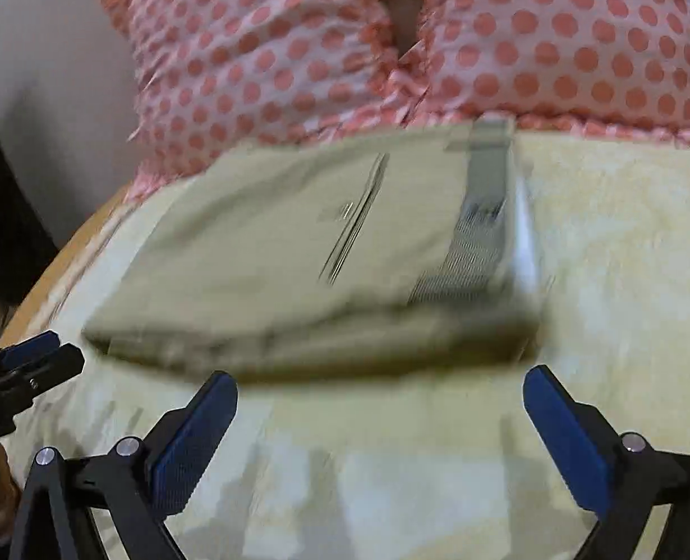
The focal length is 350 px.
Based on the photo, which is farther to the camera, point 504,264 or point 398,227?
point 398,227

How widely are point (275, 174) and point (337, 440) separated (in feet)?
0.713

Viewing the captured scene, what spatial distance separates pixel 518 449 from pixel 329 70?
413 mm

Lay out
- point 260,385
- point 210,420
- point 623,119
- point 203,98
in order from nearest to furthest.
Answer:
1. point 210,420
2. point 260,385
3. point 623,119
4. point 203,98

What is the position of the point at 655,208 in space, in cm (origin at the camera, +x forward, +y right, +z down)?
(17.5, 22.9, -5.3)

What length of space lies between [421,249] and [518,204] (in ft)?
0.227

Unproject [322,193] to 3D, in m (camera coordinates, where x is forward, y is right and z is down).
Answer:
(0.258, -0.018, -0.066)

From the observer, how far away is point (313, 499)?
12.4 cm

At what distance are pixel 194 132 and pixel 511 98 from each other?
0.416m

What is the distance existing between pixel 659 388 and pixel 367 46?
437 millimetres

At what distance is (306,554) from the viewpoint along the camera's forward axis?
10.6 cm

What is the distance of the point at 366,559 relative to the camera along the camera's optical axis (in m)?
0.100

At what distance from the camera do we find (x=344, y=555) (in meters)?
0.103

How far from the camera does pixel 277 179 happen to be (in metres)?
0.276

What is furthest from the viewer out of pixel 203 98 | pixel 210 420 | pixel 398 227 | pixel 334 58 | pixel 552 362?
pixel 203 98

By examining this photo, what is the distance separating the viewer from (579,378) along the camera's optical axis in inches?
4.83

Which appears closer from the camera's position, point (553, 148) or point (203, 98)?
point (553, 148)

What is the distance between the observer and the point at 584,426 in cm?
6.5

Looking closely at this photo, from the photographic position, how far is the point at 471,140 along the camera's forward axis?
0.782 ft

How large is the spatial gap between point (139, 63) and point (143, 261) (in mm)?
395

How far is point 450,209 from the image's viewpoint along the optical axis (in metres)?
0.202

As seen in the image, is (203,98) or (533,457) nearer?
(533,457)

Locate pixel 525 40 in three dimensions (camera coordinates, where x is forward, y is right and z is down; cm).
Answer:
(25.6, 17.9, -24.9)
